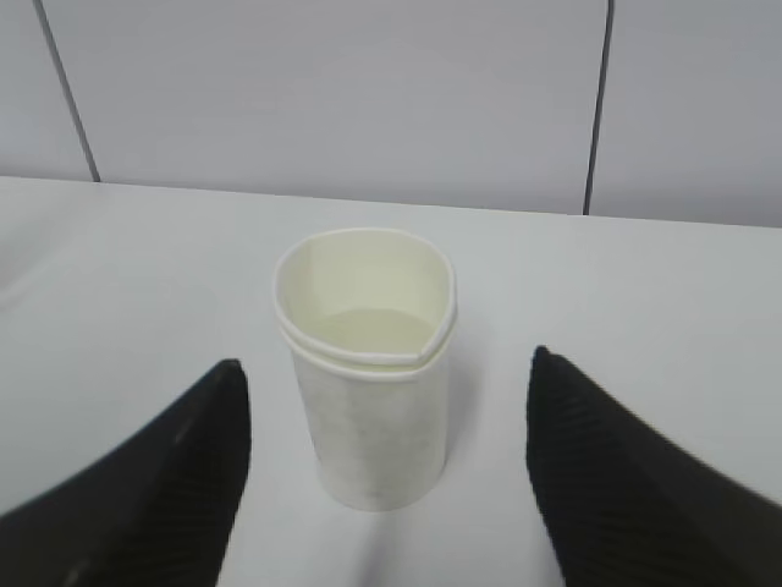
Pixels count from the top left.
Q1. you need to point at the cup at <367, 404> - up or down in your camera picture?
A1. down

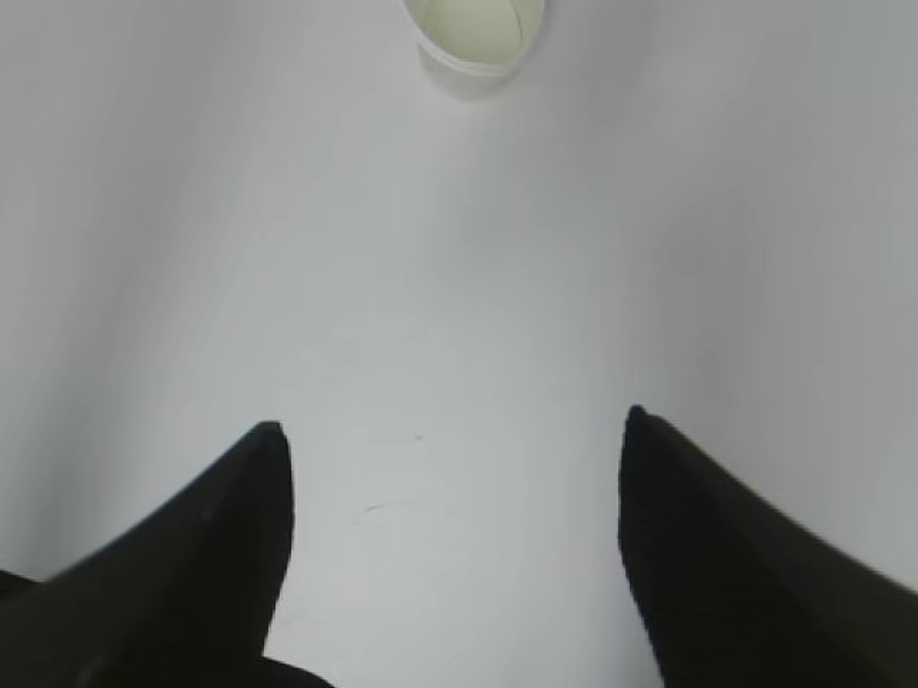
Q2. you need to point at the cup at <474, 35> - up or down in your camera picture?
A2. up

